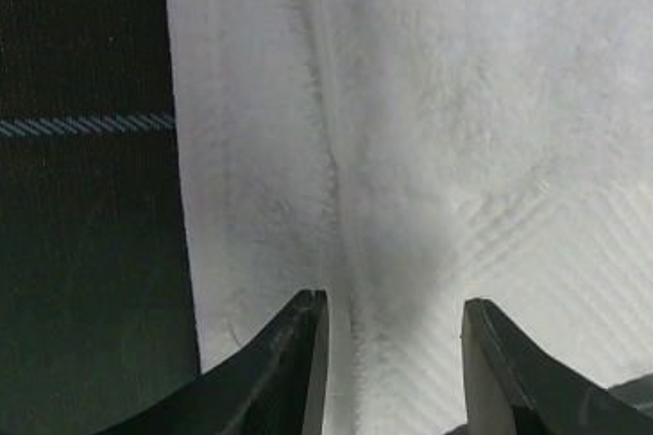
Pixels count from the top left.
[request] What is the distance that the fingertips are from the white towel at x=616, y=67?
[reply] I estimate 2.8 inches.
